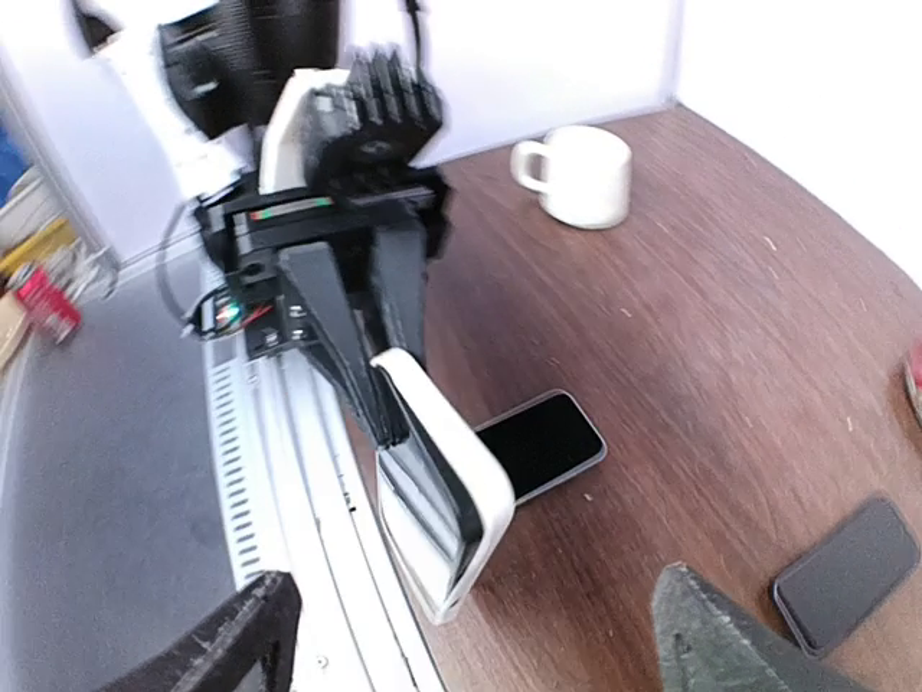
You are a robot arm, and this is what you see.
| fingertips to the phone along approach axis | 0.26 m. |
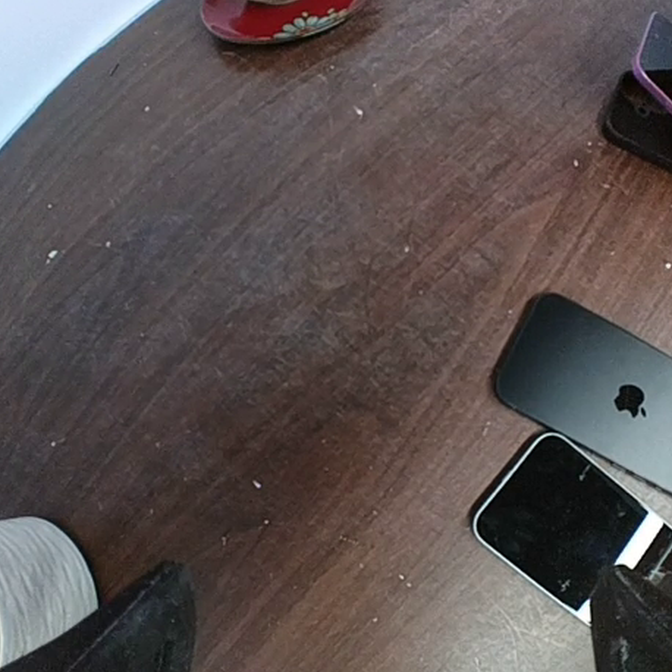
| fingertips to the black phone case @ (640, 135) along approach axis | 0.27 m. |
